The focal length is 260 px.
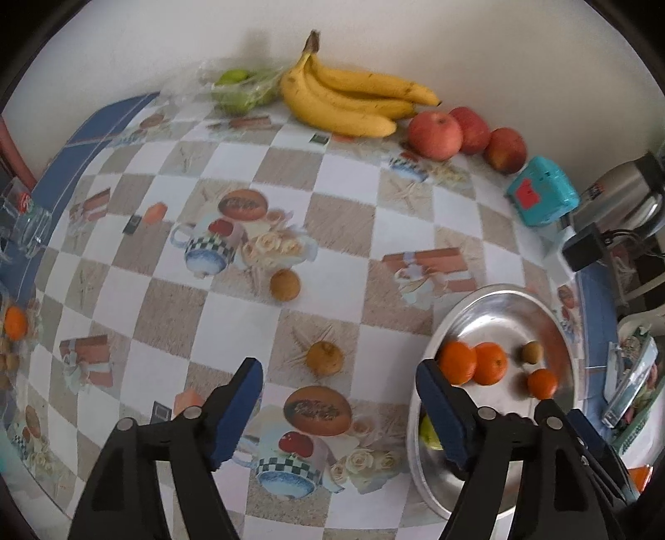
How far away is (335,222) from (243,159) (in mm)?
136

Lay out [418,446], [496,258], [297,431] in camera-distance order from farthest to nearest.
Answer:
[496,258] > [297,431] > [418,446]

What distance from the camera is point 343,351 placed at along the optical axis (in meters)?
0.201

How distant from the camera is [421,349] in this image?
0.210 meters

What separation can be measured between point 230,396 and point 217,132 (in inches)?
13.12

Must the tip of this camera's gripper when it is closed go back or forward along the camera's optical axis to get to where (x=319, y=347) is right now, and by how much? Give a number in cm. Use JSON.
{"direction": "forward", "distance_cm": 4.9}

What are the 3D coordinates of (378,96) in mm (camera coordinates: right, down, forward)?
(58, -276, 277)

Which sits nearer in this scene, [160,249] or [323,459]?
[323,459]

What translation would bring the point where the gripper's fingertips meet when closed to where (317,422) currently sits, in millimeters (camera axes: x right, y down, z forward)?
(-15, 65, 49)

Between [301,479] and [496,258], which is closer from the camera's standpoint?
[301,479]

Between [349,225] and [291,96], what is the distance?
20.4 centimetres

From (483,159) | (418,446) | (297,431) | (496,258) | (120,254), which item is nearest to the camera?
(418,446)

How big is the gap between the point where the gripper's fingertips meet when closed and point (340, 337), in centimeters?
7.4

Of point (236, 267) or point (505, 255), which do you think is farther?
point (505, 255)

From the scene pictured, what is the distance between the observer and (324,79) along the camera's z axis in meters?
0.258

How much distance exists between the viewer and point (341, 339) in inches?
8.03

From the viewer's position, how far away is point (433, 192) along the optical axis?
27.1 centimetres

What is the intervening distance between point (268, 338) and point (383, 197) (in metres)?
0.183

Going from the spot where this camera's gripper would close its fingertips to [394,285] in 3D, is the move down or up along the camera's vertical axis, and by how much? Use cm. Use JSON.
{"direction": "up", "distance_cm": 4.1}

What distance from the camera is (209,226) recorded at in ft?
0.722

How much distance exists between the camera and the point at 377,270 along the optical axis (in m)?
0.228

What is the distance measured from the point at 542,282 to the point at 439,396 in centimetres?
30.0

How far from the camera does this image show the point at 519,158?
0.283 m

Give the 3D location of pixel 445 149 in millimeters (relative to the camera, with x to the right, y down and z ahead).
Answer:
(137, -180, 263)

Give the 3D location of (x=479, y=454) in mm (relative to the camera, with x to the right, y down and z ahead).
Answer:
(40, 46, 53)

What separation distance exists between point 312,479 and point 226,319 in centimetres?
14.7

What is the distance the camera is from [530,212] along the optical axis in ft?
0.894
